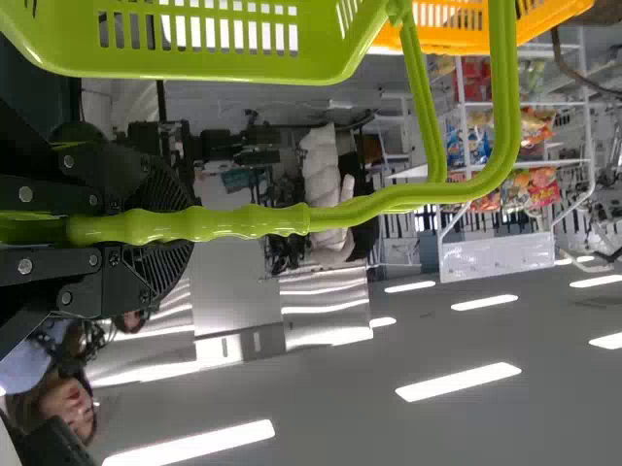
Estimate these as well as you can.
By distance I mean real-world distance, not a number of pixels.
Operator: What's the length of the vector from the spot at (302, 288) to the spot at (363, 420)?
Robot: 1460 millimetres
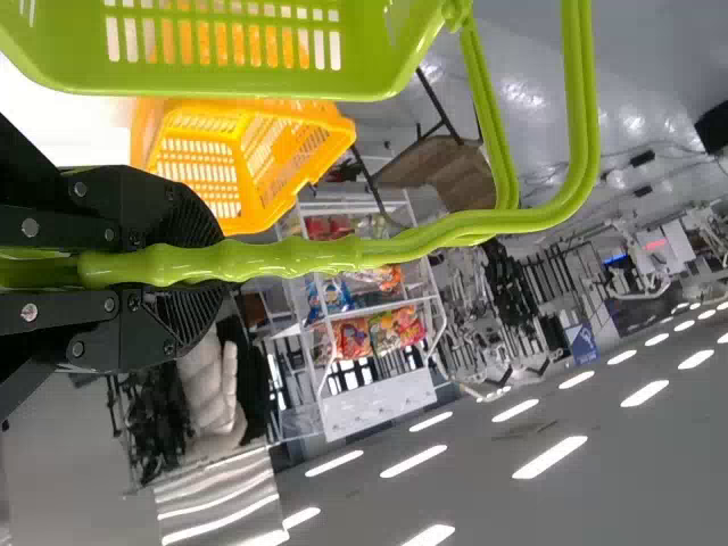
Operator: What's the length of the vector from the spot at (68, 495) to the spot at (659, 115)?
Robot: 5667 millimetres
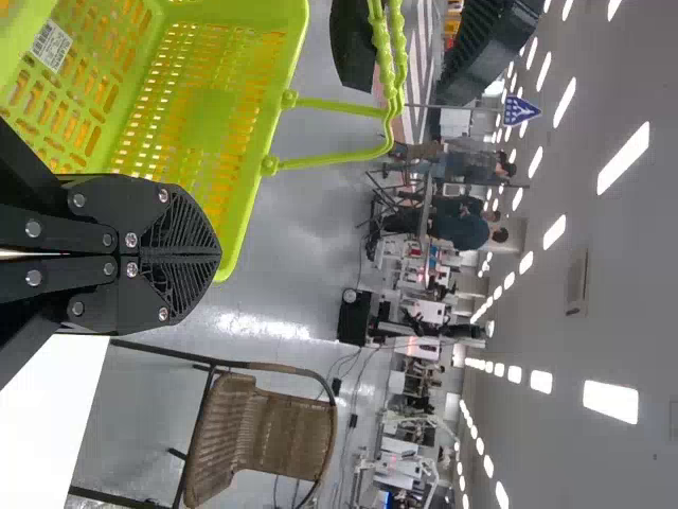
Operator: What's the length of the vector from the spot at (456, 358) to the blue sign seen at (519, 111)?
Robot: 5728 millimetres
